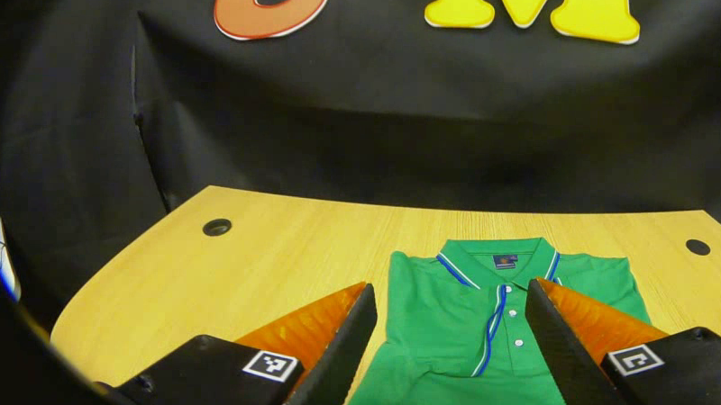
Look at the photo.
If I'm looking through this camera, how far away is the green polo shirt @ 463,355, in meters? ~0.242 m
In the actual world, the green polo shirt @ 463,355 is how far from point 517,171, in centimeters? ~33.5 cm
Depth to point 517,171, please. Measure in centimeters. ~41.5 cm
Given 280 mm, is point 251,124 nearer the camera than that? No
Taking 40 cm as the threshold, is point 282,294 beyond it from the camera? No
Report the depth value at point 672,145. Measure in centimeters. ~27.8 cm
